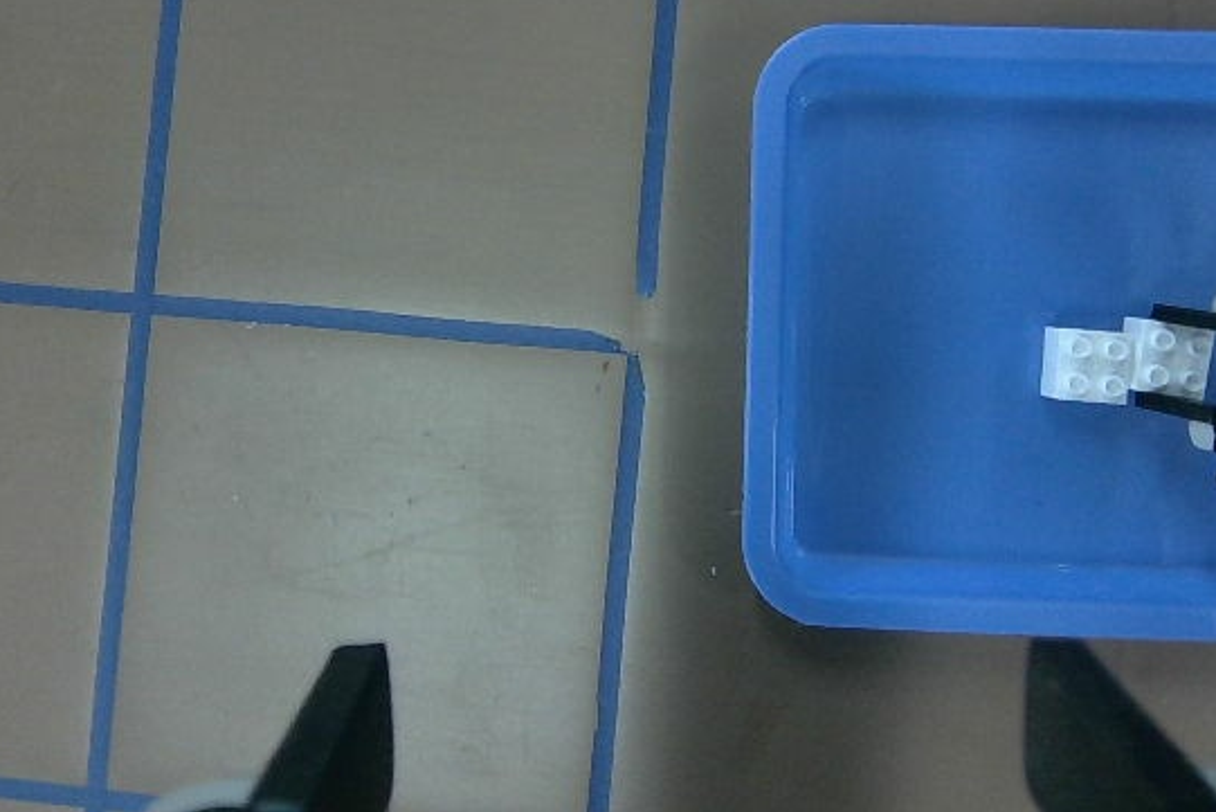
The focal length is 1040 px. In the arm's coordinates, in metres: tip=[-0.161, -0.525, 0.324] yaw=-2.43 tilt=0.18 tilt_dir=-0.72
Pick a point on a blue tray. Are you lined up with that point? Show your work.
Blue tray: pixel (969, 185)
Going straight down, the gripper lands at: (685, 447)
Gap right in the picture ≈ 0.136 m
Gap up in the picture ≈ 0.120 m
Picture right, in the arm's axes = (cos(yaw), sin(yaw)) = (cos(-2.43), sin(-2.43)) = (-0.757, -0.653)
Picture up, in the arm's axes = (-sin(yaw), cos(yaw)) = (0.653, -0.757)
Move = gap right * picture right + gap up * picture up = 0.136 * (-0.757, -0.653) + 0.120 * (0.653, -0.757) = (-0.025, -0.180) m
Goal = tip + move = (-0.161, -0.525) + (-0.025, -0.180) = (-0.186, -0.705) m
Distance to move = sqrt((-0.025)^2 + (-0.180)^2) = 0.182 m
Lined up (within 0.02 m)? 0.182 >= 0.02, so no
